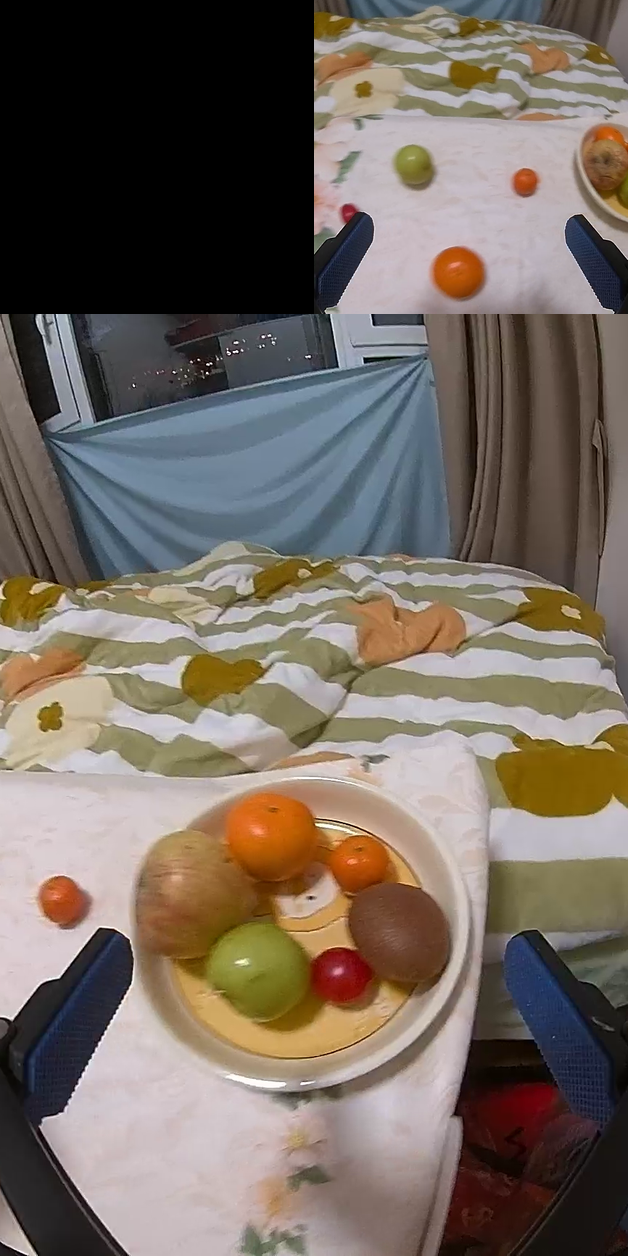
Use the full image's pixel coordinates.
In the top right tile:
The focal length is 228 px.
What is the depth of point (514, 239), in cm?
27.0
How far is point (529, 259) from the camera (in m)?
0.254
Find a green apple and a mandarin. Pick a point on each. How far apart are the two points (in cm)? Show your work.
Green apple: at (413, 164), depth ≈ 28.6 cm
Mandarin: at (524, 181), depth ≈ 29.4 cm
Difference in the image plane ≈ 14.7 cm
Depth difference = 29.4 − 28.6 = 0.8 cm
Total distance = √(difference in the image plane² + depth difference²) = √(14.7² + 0.8²) = 14.7 cm
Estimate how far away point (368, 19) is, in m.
1.125
